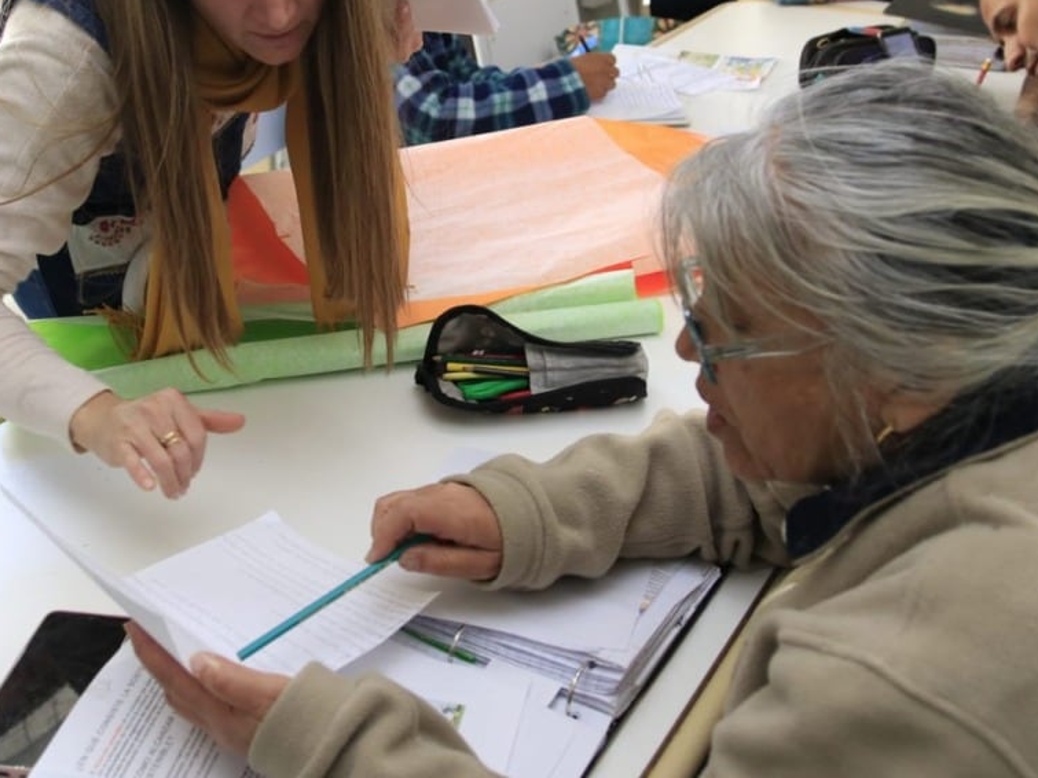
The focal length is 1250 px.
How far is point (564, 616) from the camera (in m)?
0.979
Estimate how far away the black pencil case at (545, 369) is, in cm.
130.9
